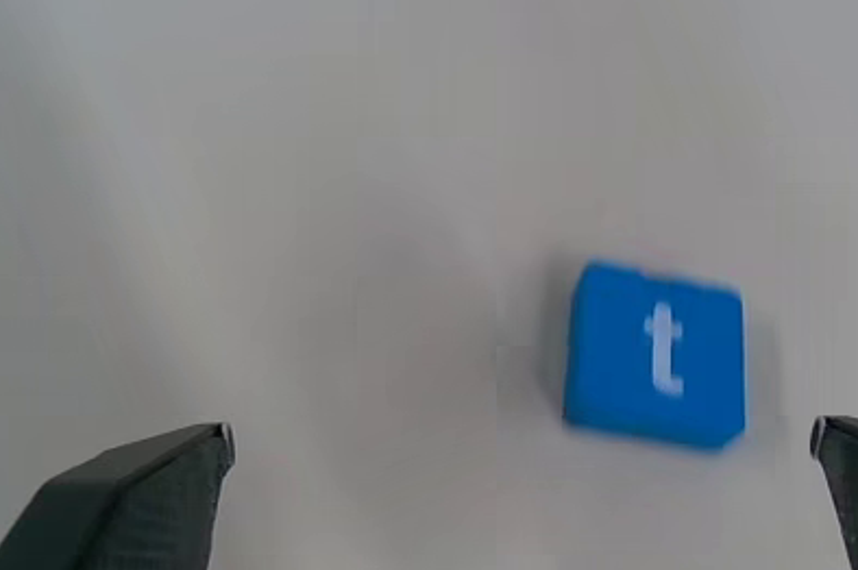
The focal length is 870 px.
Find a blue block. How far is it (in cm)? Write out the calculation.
Pixel: (654, 338)
Edges: (570, 340), (743, 372)
Apparent span = sqrt((743 - 570)^2 + (372 - 340)^2) = 176 px
Actual span ≈ 3.5 cm
Depth = focal length * actual span / apparent span = 870 * 3.5 / 176 = 17.3 cm
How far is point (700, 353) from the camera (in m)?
0.169
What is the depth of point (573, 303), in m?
0.176
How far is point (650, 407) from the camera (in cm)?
16.3
